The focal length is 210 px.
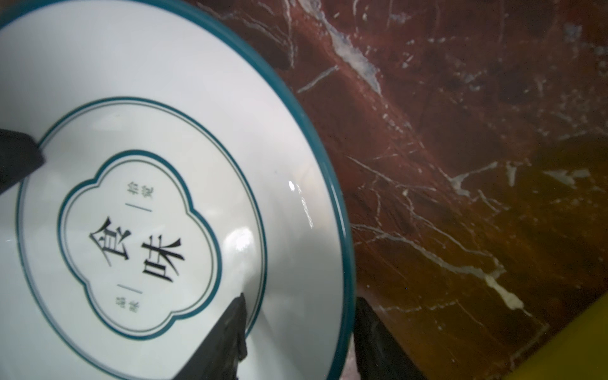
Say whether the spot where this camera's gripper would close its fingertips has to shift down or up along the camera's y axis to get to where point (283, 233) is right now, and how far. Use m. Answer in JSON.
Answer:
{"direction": "up", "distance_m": 0.031}

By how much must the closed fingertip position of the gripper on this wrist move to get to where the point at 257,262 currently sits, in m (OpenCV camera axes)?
(-0.018, -0.017, 0.005)

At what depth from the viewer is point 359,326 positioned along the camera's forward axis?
0.084 m

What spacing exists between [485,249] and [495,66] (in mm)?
77

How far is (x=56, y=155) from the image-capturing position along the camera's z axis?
10.3 centimetres

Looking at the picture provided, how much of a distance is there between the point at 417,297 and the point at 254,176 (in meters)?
0.098

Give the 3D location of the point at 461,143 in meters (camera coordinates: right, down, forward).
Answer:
(0.075, -0.018, 0.098)

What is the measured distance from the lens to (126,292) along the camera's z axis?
4.44 inches

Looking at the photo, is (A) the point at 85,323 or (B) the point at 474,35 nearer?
(B) the point at 474,35

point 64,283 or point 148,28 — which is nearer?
point 148,28

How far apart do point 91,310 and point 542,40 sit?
0.248 metres

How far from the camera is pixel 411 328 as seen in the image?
0.109 meters

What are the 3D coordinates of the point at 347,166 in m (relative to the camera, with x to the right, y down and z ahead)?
(0.024, -0.009, 0.105)

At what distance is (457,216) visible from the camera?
3.98 inches

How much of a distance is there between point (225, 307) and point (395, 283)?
0.086m

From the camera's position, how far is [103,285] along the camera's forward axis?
0.114m

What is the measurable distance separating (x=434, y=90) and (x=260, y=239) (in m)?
0.102

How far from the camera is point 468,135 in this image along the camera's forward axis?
0.097 meters

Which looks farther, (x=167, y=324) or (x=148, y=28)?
(x=167, y=324)

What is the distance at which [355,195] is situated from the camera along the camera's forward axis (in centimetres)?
10.6

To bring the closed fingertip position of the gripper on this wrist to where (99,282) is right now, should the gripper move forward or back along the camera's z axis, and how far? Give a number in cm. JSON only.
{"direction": "forward", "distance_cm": 1.9}

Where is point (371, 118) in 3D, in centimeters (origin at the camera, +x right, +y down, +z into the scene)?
(3.5, -3.0, 10.2)

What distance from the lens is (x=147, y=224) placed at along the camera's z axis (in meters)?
0.105

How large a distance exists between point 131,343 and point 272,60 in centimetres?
15.8

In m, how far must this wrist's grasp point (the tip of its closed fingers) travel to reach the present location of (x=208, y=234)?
0.051
